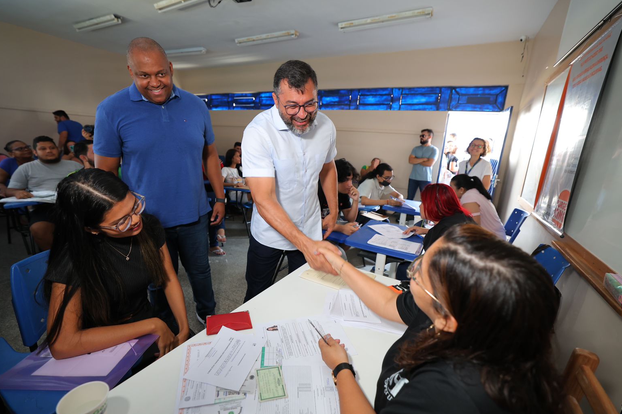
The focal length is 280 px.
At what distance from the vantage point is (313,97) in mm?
1449

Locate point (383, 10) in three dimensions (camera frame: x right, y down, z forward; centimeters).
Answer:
(103, -281, 405)

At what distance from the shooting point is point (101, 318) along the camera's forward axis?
3.72 feet

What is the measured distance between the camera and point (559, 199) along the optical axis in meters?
1.92

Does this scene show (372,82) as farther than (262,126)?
Yes

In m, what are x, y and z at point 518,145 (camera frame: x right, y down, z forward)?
(3.15, -0.94, 4.32)

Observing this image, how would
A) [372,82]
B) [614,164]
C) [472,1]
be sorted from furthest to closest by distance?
[372,82]
[472,1]
[614,164]

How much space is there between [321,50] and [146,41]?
5448mm

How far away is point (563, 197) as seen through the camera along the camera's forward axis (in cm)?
185

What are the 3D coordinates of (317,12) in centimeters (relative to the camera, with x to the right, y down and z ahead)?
(10, -292, 425)

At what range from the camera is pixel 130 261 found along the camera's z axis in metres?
1.27

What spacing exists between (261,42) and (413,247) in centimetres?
530

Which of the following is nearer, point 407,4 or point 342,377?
point 342,377

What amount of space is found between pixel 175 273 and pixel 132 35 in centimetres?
642

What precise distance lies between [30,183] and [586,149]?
4.99m

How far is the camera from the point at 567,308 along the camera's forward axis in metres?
1.68

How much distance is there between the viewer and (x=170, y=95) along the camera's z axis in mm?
1650

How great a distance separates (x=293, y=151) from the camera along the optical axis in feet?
5.24

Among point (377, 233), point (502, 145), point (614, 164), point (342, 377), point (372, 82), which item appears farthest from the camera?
point (372, 82)

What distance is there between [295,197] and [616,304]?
4.71ft

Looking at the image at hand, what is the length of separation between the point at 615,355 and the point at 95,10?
6969 mm

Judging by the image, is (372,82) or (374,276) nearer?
(374,276)

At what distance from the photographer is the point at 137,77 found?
1.50m
